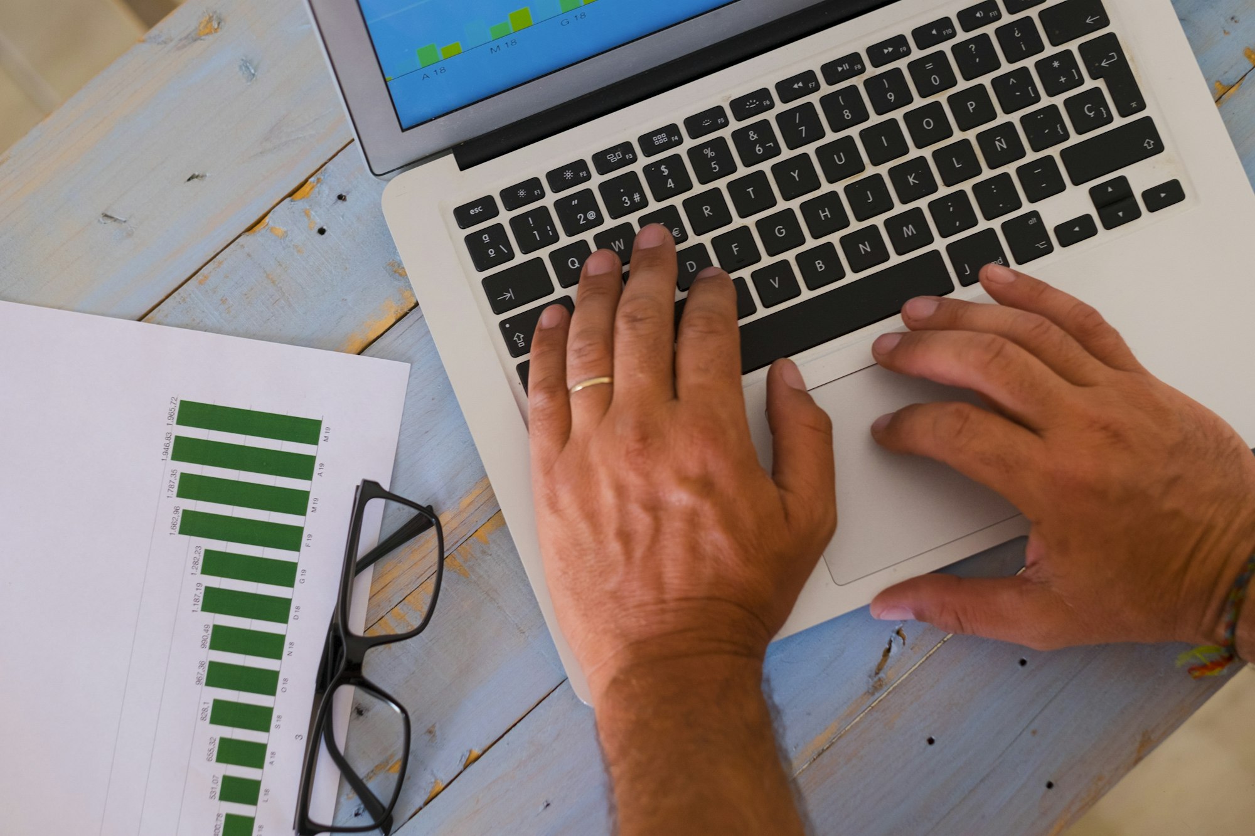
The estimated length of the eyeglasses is 144 millimetres.
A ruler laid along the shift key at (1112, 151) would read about 40 millimetres.
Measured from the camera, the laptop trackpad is 439 millimetres away.
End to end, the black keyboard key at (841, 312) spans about 88 millimetres.
